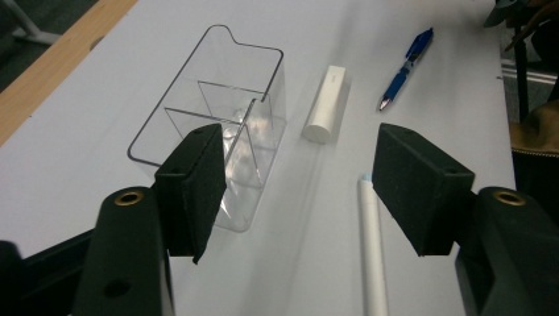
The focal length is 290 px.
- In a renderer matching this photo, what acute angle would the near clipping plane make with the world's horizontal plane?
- 31 degrees
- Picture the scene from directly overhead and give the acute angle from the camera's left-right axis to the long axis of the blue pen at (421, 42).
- 56 degrees
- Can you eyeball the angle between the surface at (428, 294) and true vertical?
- 90 degrees
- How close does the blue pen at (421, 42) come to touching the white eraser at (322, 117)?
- 0.042 meters
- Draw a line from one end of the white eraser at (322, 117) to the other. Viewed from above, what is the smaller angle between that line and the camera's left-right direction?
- 68 degrees
